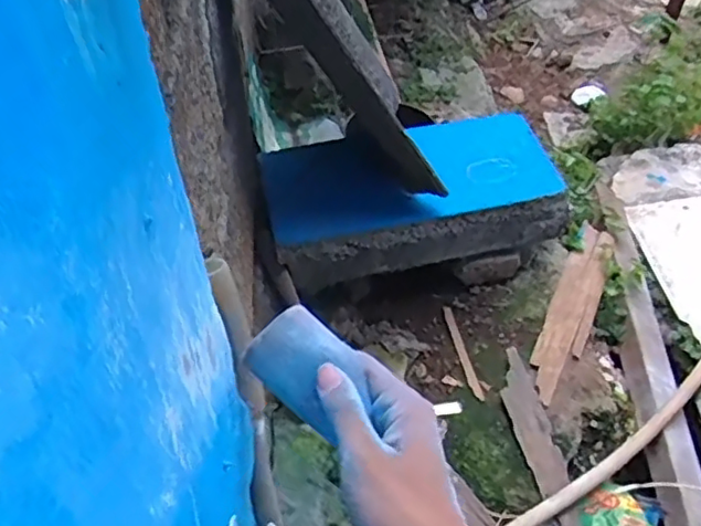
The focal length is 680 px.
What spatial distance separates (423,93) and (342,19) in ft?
1.533

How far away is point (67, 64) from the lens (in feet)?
0.597

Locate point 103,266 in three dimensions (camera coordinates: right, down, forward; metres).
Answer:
(-0.070, 0.001, 0.197)

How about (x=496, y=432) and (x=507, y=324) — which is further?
(x=507, y=324)

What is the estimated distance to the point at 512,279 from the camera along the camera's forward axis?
95.4cm

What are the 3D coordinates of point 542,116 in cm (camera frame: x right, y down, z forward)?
(38.7, -29.4, 133.8)

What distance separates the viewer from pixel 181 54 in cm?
45.2

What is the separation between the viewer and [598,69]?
1.414m

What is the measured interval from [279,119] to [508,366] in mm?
582

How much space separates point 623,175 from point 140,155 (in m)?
1.050

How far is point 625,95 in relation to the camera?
1.206m

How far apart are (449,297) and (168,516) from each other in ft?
2.384

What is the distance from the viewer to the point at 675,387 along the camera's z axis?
867mm

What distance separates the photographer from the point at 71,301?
0.567ft

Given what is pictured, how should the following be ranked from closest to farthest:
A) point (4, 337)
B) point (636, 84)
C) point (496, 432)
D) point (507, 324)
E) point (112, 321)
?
point (4, 337), point (112, 321), point (496, 432), point (507, 324), point (636, 84)

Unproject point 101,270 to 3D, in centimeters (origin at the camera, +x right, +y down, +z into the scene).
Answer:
(-7.0, 0.2, 19.6)

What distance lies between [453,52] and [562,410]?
86.6 cm

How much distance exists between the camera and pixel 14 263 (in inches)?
5.64

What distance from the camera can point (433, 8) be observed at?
153.7 cm

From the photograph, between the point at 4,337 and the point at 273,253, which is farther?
the point at 273,253

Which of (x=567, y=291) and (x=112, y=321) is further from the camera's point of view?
(x=567, y=291)

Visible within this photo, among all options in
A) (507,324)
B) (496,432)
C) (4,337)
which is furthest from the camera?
(507,324)

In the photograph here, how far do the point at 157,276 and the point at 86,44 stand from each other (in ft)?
0.294
